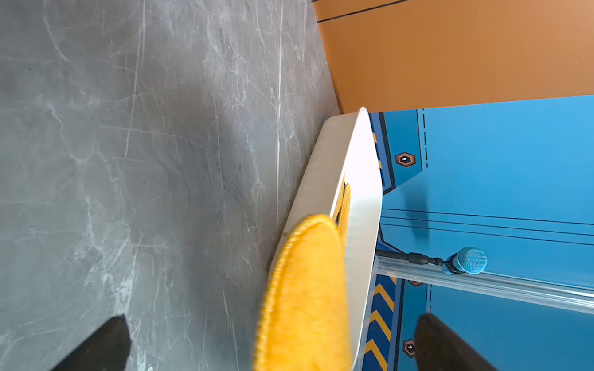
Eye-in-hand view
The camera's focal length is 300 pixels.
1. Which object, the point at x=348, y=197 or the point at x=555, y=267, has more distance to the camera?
point at x=555, y=267
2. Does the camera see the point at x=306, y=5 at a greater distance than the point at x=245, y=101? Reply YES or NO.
YES
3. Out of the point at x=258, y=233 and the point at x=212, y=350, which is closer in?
point at x=212, y=350
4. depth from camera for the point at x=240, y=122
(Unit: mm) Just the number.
320
